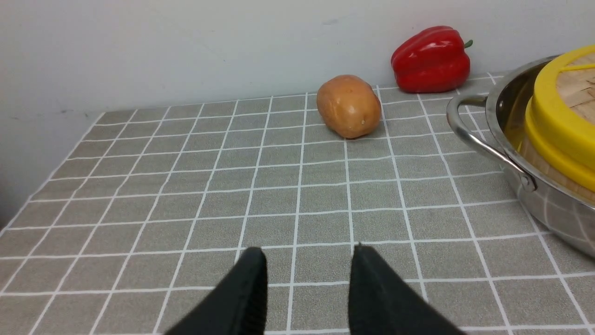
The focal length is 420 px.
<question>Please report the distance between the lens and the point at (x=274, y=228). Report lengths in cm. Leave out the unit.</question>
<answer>34.8</answer>
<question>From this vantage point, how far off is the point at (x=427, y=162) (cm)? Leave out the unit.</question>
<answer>39.7</answer>
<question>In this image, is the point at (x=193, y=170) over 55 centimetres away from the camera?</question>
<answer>No.</answer>
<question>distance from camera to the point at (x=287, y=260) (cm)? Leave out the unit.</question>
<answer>31.9</answer>
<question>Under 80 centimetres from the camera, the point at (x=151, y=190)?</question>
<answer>Yes.</answer>
